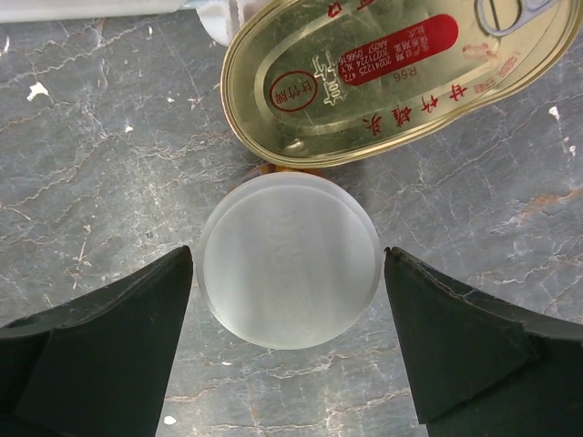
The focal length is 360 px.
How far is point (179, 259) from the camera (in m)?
0.134
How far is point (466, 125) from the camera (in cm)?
18.9
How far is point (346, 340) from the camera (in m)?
0.216
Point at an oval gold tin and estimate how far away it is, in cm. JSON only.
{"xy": [331, 82], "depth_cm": 14.3}
